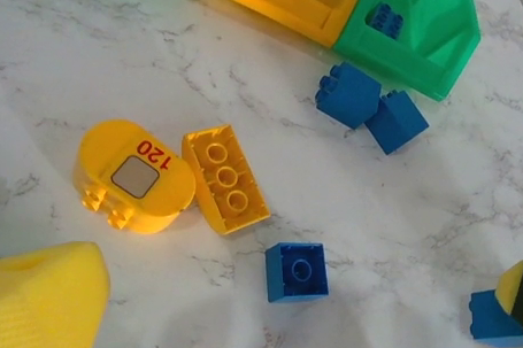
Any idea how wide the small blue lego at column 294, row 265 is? ~4 cm
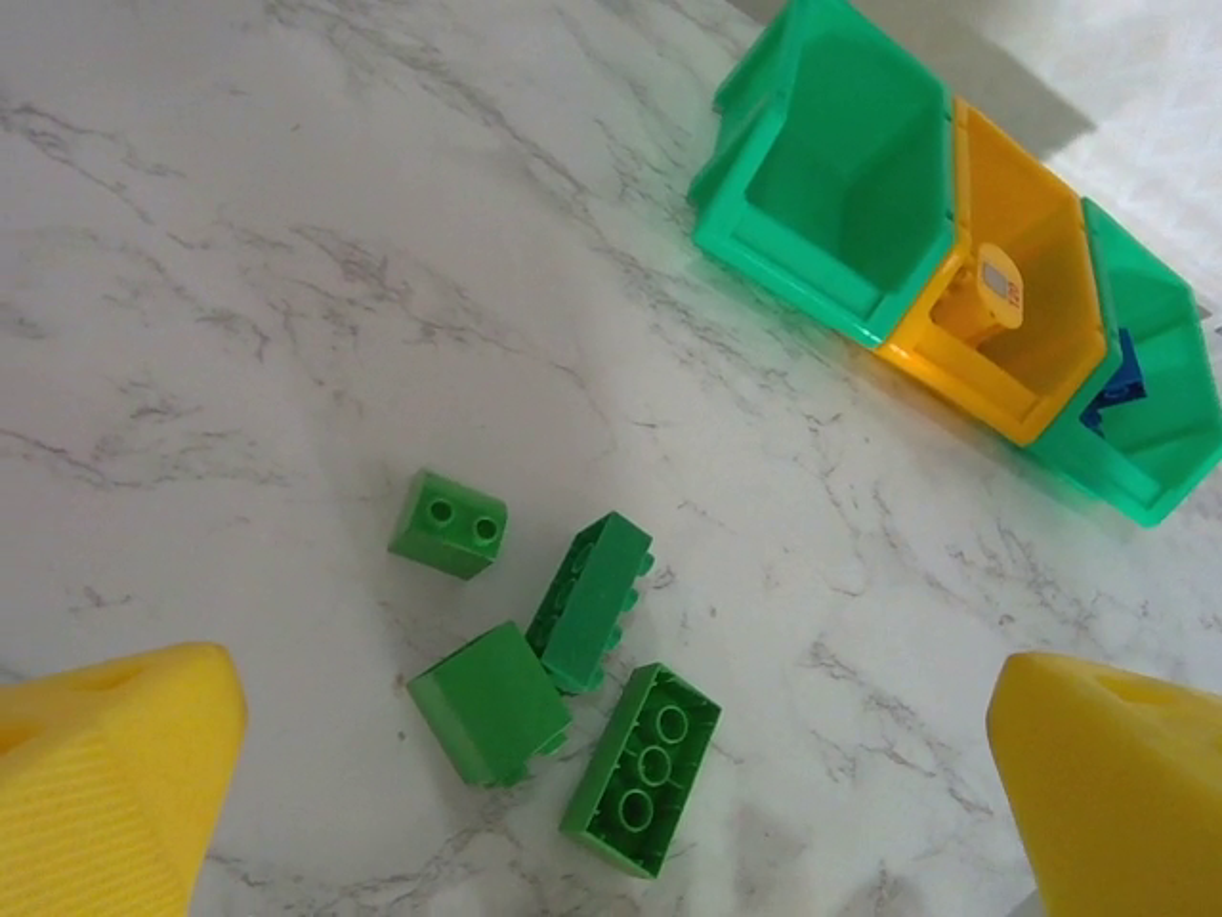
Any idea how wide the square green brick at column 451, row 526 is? ~3 cm
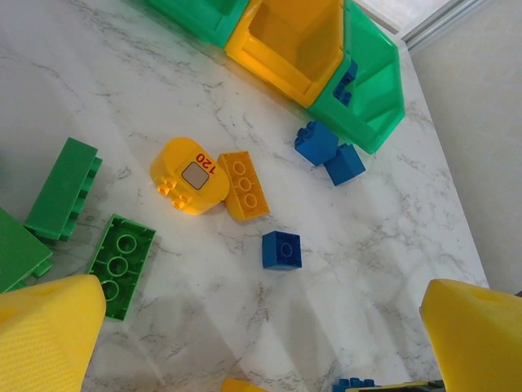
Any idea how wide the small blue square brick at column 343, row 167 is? ~4 cm
